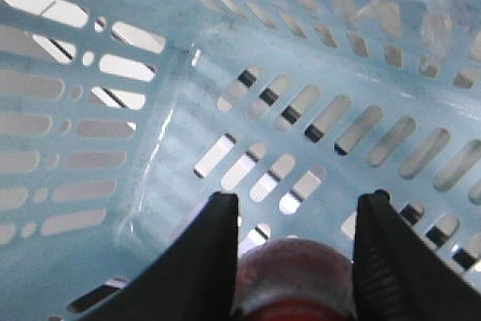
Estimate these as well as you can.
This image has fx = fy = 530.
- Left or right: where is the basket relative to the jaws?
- left
